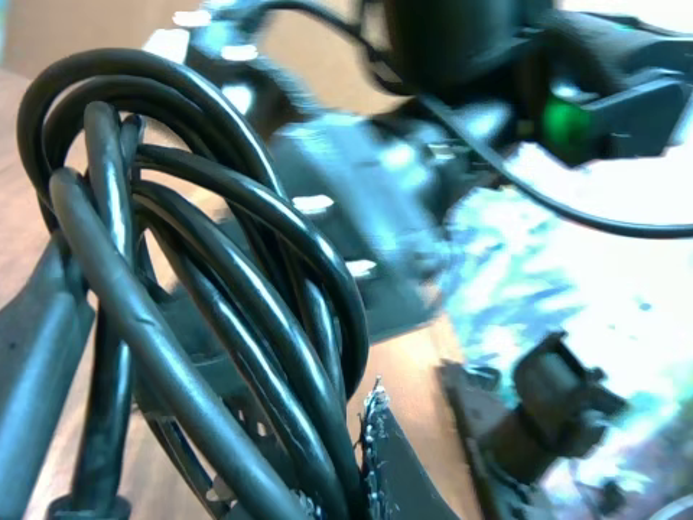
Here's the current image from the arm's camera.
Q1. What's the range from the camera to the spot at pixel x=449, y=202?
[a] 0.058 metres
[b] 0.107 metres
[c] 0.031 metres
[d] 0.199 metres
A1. d

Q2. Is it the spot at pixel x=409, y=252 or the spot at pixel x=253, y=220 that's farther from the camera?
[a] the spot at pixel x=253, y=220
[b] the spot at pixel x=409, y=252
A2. b

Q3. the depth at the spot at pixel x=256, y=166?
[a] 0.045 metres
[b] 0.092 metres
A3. b

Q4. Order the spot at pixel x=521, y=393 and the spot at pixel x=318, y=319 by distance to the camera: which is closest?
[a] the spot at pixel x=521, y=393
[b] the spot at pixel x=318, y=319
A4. b

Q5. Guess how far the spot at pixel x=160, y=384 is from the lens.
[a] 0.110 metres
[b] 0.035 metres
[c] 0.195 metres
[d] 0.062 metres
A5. d

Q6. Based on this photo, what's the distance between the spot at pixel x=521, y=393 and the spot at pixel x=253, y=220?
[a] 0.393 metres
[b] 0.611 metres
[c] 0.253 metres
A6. a

